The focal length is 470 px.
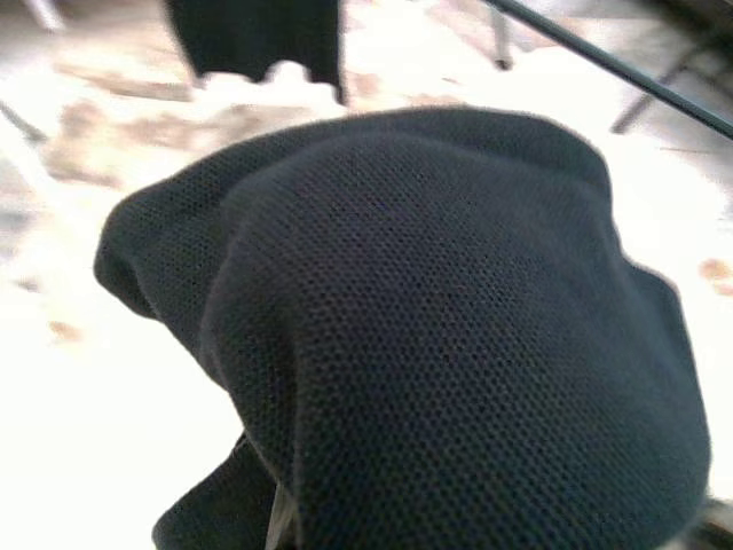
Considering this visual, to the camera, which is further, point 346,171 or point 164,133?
point 164,133

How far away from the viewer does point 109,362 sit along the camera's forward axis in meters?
0.823

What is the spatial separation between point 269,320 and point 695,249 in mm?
1215

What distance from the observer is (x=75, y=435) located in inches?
30.03

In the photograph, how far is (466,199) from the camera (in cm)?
6.6

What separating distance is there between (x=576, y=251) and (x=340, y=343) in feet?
0.142

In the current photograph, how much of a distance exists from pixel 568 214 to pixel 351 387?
47mm

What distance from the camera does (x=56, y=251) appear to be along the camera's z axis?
92.2 cm

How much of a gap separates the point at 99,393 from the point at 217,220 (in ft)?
2.866

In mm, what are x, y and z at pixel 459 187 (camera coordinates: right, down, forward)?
(13, -13, 67)

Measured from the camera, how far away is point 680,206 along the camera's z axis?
1.082 metres

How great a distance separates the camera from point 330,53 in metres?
0.880

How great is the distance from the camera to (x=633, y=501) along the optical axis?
59mm

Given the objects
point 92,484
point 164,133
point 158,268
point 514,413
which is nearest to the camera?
point 514,413

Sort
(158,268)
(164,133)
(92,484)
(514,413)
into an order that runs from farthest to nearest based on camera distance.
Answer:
(164,133) > (92,484) > (158,268) > (514,413)

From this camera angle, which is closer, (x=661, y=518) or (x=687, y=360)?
(x=661, y=518)

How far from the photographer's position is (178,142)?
3.532ft

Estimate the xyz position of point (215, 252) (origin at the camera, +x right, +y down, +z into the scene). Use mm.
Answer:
(-25, -4, 74)

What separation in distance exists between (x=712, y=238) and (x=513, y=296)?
4.063ft

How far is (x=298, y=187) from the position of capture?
6.3 cm

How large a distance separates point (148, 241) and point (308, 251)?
3.5 cm

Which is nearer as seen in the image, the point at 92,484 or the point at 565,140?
the point at 565,140

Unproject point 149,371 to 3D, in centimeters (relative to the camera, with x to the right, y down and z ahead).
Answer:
(-39.1, 16.8, 81.8)
